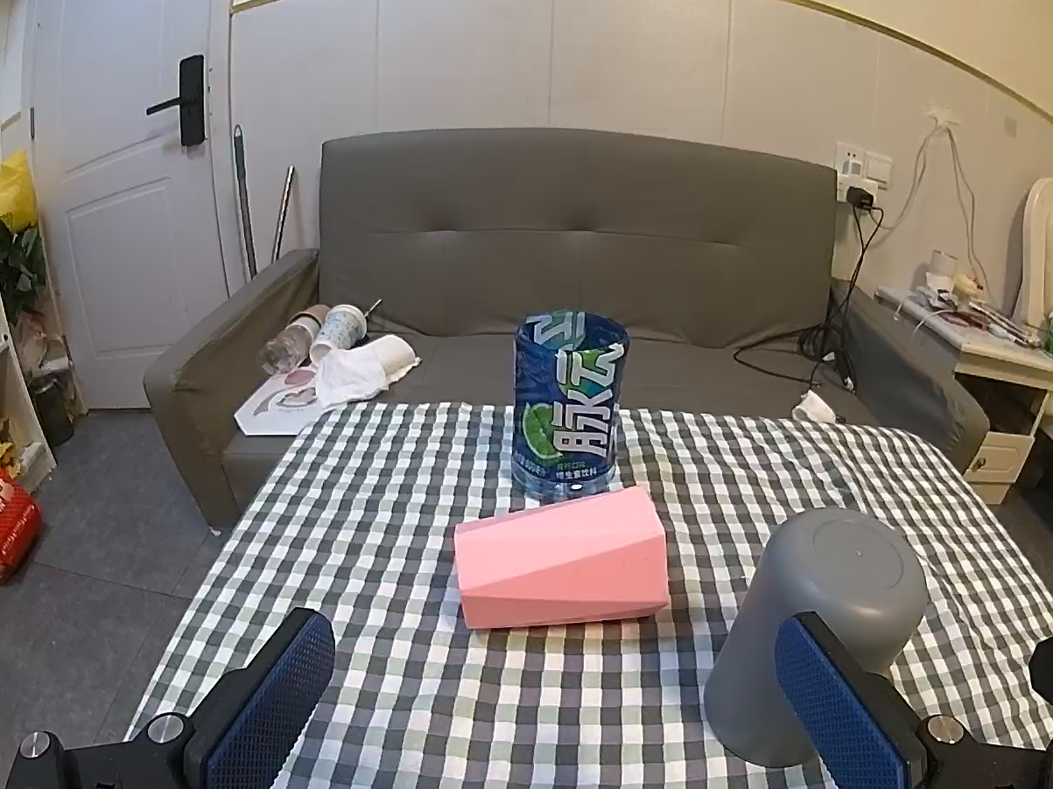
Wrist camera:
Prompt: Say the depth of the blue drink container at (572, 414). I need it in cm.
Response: 31.2 cm.

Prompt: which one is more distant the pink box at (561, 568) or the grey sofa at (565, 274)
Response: The grey sofa.

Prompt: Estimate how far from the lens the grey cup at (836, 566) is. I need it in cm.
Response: 16.7 cm.

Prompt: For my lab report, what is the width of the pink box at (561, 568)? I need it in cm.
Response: 5.8 cm.

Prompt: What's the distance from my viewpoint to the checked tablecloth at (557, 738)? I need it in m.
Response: 0.214 m.

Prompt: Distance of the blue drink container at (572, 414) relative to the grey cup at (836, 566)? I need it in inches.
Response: 7.1 in.

